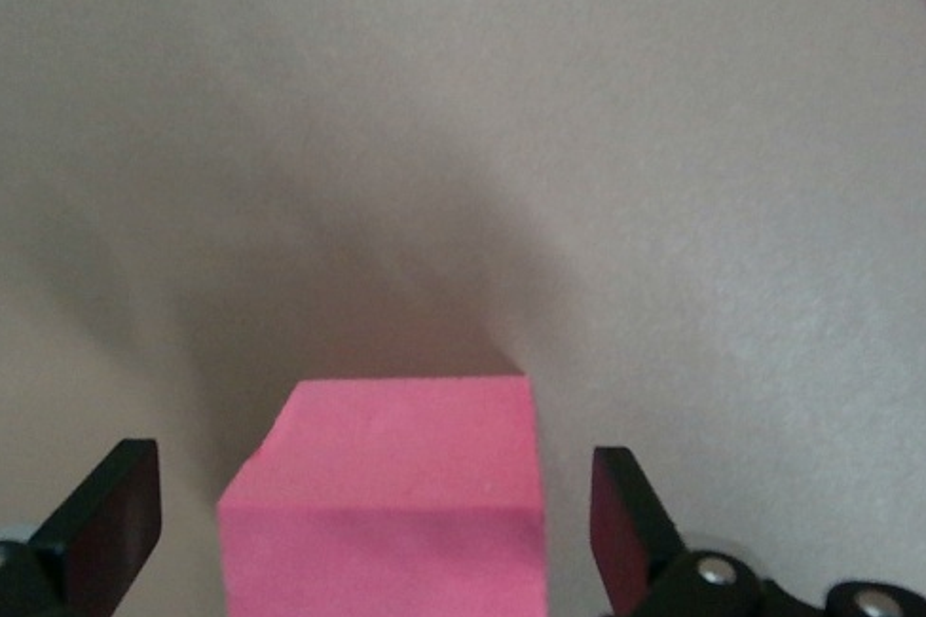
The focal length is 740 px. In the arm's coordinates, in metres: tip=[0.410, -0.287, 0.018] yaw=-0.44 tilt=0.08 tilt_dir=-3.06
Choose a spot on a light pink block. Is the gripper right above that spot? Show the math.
Light pink block: at (382, 524)
Spot straight below the gripper: (377, 483)
Error right in the image ≈ 0.007 m
Error up in the image ≈ 0.012 m, after correcting for the viewing angle (in raw pixels, the point is below the landing spot)
Image right, in the arm's axes = (cos(yaw), sin(yaw)) = (cos(-0.44), sin(-0.44)) = (0.905, -0.426)
Image up, in the arm's axes = (-sin(yaw), cos(yaw)) = (0.426, 0.905)
Move = error right * image right + error up * image up = 0.007 * (0.905, -0.426) + 0.012 * (0.426, 0.905) = (0.011, 0.008) m
Goal = tip + move = (0.410, -0.287) + (0.011, 0.008) = (0.421, -0.279) m
Length of the move = sqrt(0.011^2 + 0.008^2) = 0.014 m
Lined up (within 0.02 m)? 0.014 < 0.02, so yes
